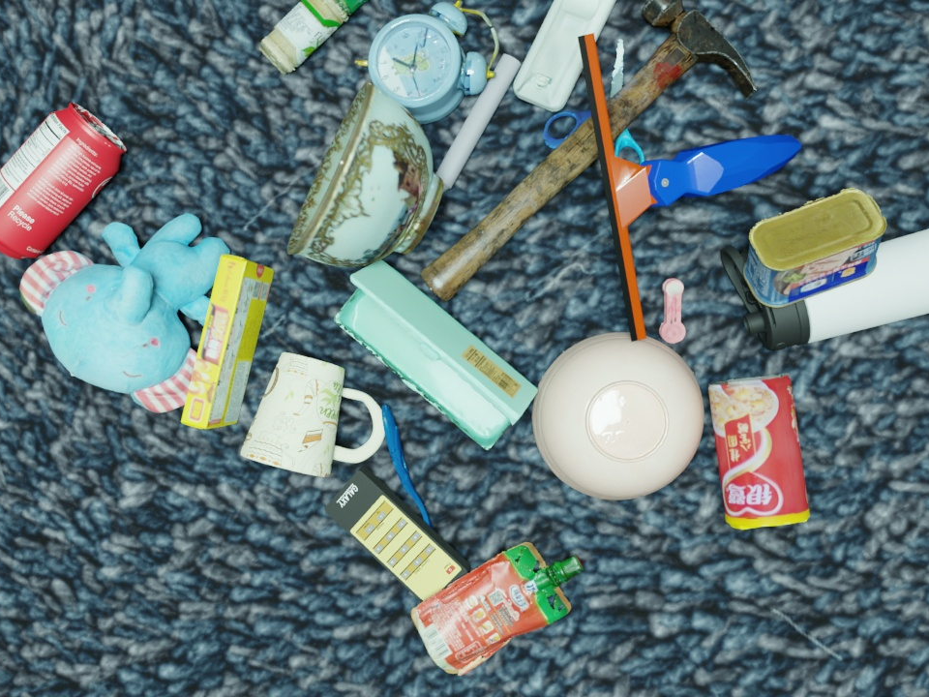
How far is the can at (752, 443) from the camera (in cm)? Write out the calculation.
Opposite edges: (748, 378), (768, 526)
Actual span ≈ 12.5 cm
Span in the image = √((768 - 748)² + (526 - 378)²) = 149 px
Focal length ≈ 890 px
Depth = focal length × actual span / span in the image = 890 × 12.5 / 149 = 74.7 cm
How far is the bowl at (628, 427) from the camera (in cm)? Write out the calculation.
Opposite edges: (532, 416), (704, 416)
Actual span ≈ 14.6 cm
Span in the image = 704 - 532 = 172 px
Depth = focal length × actual span / span in the image = 890 × 14.6 / 172 = 75.5 cm
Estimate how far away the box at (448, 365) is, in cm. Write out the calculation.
Opposite edges: (350, 275), (521, 417)
Actual span ≈ 19.2 cm
Span in the image = √((521 - 350)² + (417 - 275)²) = 222 px
Depth = focal length × actual span / span in the image = 890 × 19.2 / 222 = 77.0 cm
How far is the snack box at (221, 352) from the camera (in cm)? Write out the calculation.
Opposite edges: (248, 260), (207, 428)
Actual span ≈ 15.6 cm
Span in the image = √((248 - 207)² + (428 - 260)²) = 173 px
Depth = focal length × actual span / span in the image = 890 × 15.6 / 173 = 80.3 cm
